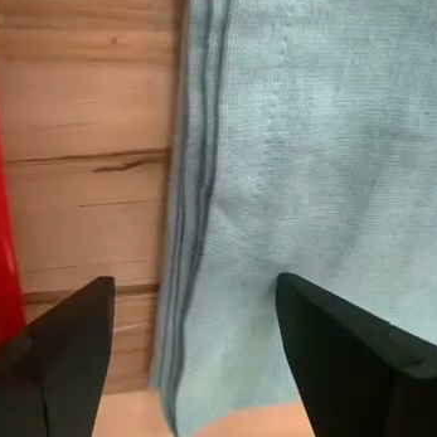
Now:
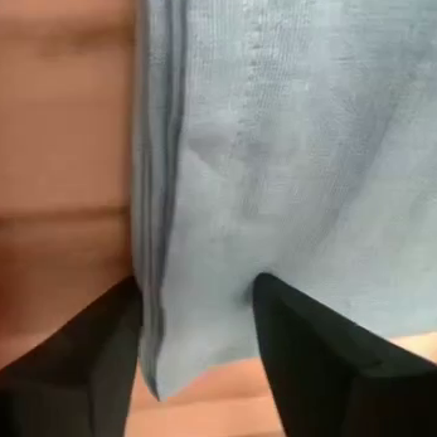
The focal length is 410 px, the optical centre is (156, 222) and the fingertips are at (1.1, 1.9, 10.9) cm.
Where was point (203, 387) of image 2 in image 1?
[221, 434]
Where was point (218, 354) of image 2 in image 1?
[236, 398]
